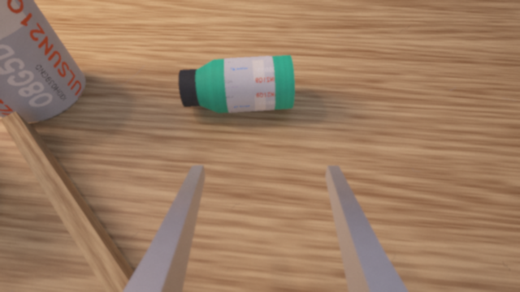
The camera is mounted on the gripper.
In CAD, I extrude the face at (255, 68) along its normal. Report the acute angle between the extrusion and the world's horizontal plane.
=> 76 deg.
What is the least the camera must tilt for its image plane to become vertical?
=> 55 deg.
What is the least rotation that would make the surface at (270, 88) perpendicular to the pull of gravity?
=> 58 deg.
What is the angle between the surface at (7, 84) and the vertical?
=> 0 deg.
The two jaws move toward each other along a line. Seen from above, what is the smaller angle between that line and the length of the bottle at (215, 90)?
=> 5 deg.
